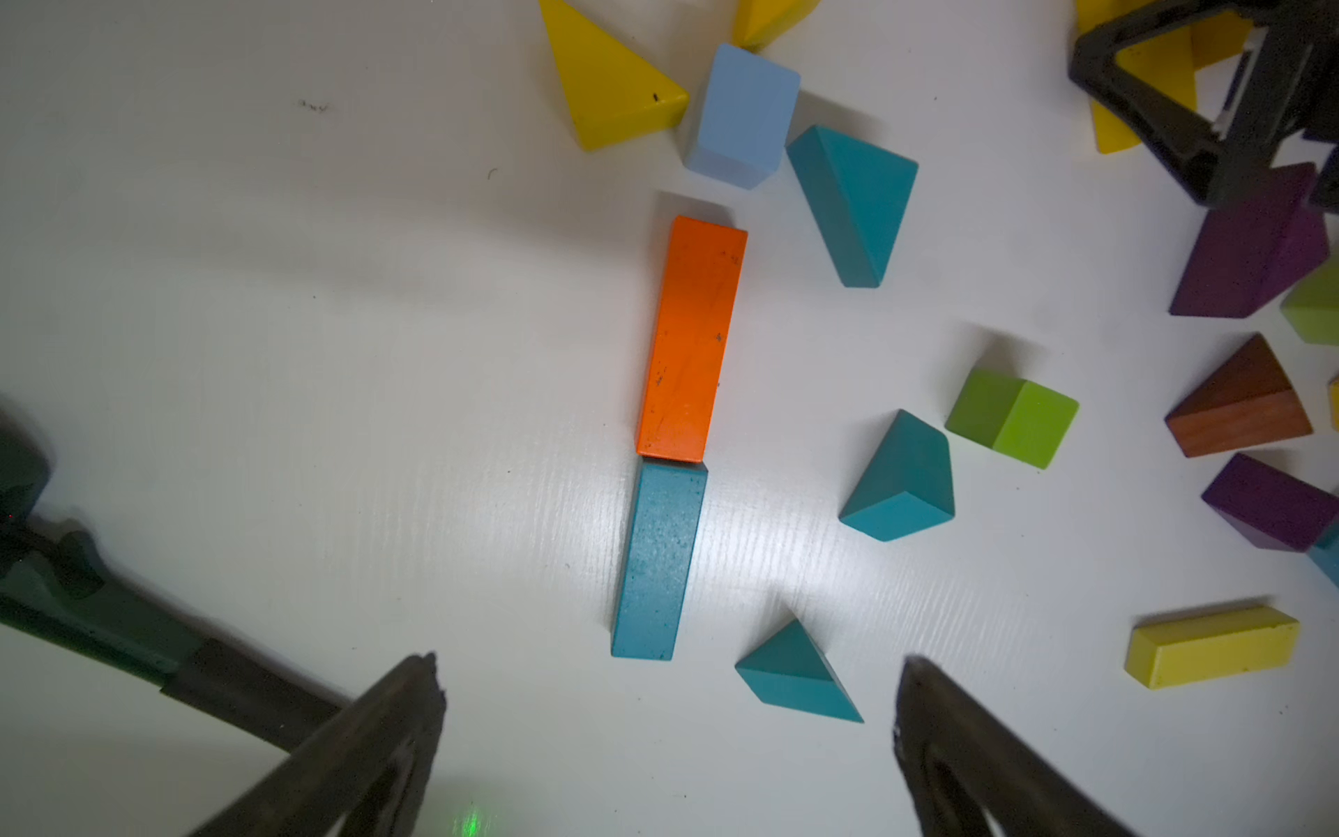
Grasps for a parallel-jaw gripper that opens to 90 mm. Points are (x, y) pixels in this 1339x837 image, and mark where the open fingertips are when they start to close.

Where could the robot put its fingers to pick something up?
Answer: [[778, 271], [939, 161]]

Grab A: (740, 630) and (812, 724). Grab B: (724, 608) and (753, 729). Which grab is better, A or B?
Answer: A

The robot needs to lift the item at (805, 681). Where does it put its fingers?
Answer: [[807, 593], [821, 718]]

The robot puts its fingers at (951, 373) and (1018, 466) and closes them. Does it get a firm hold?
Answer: Yes

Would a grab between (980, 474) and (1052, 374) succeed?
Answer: Yes

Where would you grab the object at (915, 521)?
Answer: [[863, 435], [1029, 468]]

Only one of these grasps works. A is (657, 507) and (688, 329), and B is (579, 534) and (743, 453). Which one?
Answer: B

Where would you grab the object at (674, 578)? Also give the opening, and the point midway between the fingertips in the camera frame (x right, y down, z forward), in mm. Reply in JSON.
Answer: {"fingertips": [[610, 447], [727, 461]], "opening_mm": 53, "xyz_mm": [1, 16, 207]}

